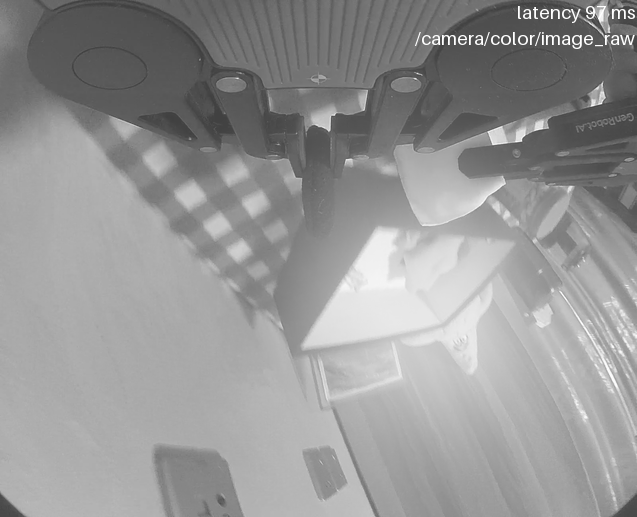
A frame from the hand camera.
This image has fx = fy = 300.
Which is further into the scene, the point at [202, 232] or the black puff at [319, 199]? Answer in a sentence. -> The point at [202, 232], it's more distant.
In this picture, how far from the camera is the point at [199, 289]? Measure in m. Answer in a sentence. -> Its depth is about 0.335 m.
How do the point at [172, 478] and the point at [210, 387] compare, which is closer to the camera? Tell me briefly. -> The point at [172, 478], it seems.
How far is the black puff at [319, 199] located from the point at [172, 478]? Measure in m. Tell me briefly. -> Around 0.207 m, point to point.
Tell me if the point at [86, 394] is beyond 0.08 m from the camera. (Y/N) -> Y
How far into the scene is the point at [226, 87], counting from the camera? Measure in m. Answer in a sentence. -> The camera is 0.062 m from the point at [226, 87].
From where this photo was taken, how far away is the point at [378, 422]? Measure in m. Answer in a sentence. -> I'd say 0.615 m.
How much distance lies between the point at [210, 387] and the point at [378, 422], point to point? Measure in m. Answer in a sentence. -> It comes to 0.528 m.
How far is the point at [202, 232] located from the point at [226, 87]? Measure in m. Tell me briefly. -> ~0.305 m
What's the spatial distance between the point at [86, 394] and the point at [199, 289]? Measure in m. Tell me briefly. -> Just about 0.221 m.
